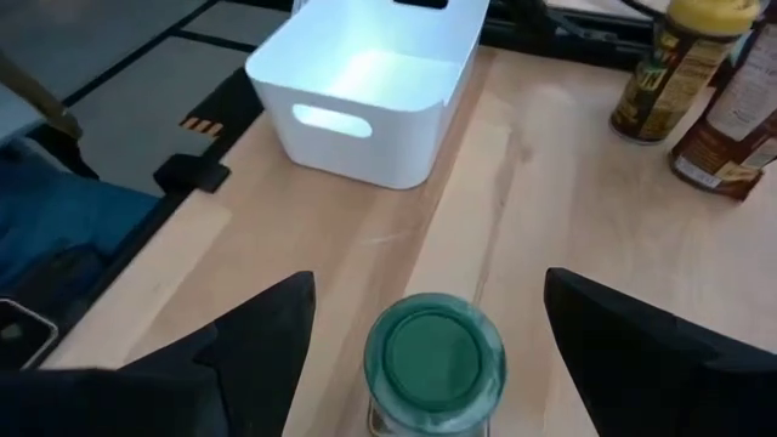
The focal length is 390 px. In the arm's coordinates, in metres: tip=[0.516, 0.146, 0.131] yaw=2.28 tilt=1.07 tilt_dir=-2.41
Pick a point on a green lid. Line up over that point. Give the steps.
Green lid: at (434, 362)
Where the gripper would land: (426, 320)
Gap right in the picture ~ 0.002 m
Gap up in the picture ~ -0.013 m
Picture right, in the arm's axes = (cos(yaw), sin(yaw)) = (cos(2.28), sin(2.28)) = (-0.651, 0.759)
Picture up, in the arm's axes = (-sin(yaw), cos(yaw)) = (-0.759, -0.651)
Move = gap right * picture right + gap up * picture up = 0.002 * (-0.651, 0.759) + (-0.013) * (-0.759, -0.651) = (0.009, 0.010) m
Target = tip + move = (0.516, 0.146) + (0.009, 0.010) = (0.525, 0.156) m
Distance to move = sqrt(0.009**2 + 0.010**2) = 0.013 m
Lined up before the move (within 0.02 m)? 0.013 < 0.02, so yes
